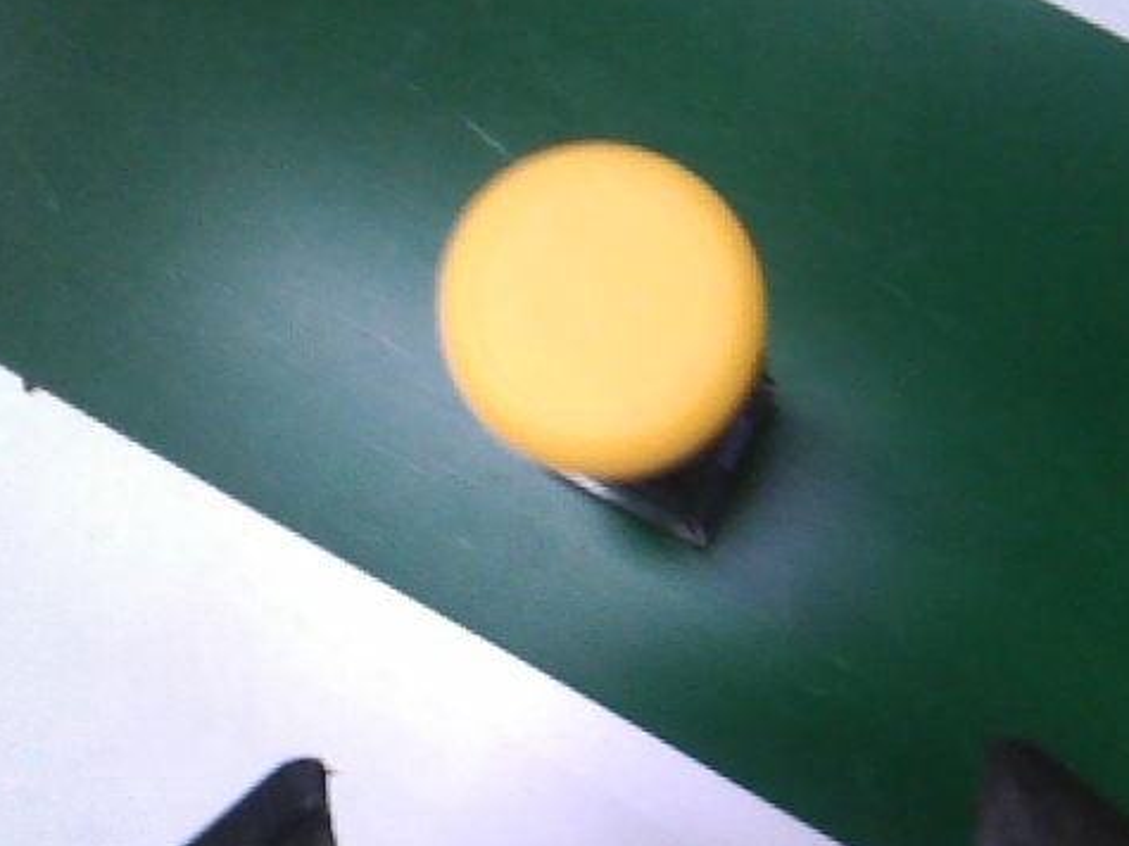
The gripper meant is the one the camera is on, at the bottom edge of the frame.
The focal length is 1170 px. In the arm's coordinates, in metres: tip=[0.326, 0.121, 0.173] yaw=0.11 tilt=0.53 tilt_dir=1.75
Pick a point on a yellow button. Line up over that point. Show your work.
Yellow button: at (600, 274)
Going straight down, the gripper lands at: (706, 772)
Gap right in the picture ≈ -0.006 m
Gap up in the picture ≈ 0.055 m
Picture right, in the arm's axes = (cos(yaw), sin(yaw)) = (cos(0.11), sin(0.11)) = (0.994, 0.110)
Picture up, in the arm's axes = (-sin(yaw), cos(yaw)) = (-0.110, 0.994)
Move = gap right × picture right + gap up × picture up = -0.006 × (0.994, 0.110) + 0.055 × (-0.110, 0.994) = (-0.012, 0.054) m
New position = tip + move = (0.326, 0.121) + (-0.012, 0.054) = (0.314, 0.175) m
Distance to move = √((-0.012)² + 0.054²) = 0.055 m
Already lined up (within 0.02 m)? 0.055 ≥ 0.02, so no
